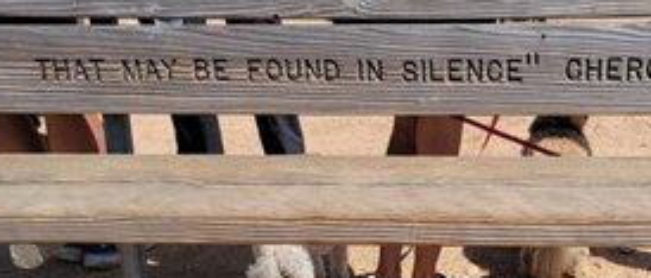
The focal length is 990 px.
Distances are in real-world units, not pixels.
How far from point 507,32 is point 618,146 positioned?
2026 mm

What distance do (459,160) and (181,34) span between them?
2.76ft

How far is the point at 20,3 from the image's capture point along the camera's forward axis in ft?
9.41

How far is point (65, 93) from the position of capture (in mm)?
2902

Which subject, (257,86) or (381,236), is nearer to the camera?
(381,236)

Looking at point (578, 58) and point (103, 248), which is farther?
point (103, 248)

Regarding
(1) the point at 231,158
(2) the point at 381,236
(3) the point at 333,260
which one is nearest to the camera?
(2) the point at 381,236

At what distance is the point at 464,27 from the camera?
261 centimetres

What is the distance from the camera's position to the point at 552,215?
2178 mm

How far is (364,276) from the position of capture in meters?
3.41

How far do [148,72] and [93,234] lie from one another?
1.90 ft

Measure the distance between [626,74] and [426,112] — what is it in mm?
548

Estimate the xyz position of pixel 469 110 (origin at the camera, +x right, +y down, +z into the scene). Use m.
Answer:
(0.39, -0.08, 2.66)

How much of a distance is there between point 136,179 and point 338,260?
901mm

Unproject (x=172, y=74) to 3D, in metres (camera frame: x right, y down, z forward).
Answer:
(-0.42, -0.18, 2.83)

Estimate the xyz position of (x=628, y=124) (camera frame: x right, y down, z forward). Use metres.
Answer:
(1.48, -0.07, 4.73)

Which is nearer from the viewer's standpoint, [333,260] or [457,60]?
[457,60]

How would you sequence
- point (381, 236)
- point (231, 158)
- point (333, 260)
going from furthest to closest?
1. point (333, 260)
2. point (231, 158)
3. point (381, 236)

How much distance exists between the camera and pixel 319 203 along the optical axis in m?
2.36

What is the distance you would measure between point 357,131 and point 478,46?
2.22 m

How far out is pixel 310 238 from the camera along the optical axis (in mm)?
2309

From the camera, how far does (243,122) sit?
5.11 m

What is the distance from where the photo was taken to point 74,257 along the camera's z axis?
361 centimetres
